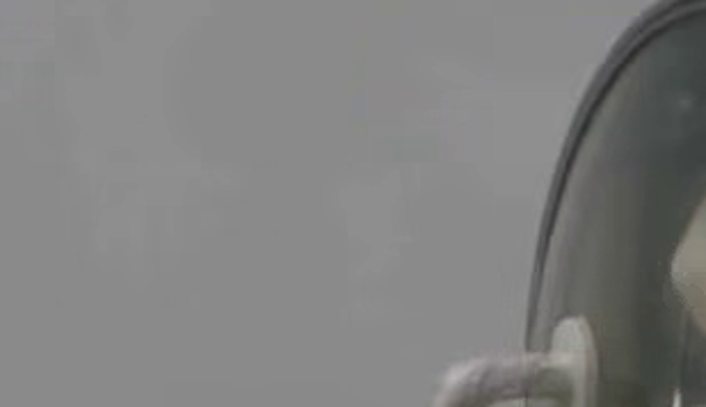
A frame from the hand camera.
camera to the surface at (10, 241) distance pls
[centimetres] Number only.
53.6
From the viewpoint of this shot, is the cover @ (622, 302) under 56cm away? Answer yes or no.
Yes
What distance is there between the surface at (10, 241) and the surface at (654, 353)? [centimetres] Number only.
43.7
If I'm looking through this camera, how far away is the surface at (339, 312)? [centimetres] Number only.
54.0
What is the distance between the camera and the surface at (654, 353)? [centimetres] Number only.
30.6
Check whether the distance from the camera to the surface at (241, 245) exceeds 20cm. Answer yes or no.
Yes
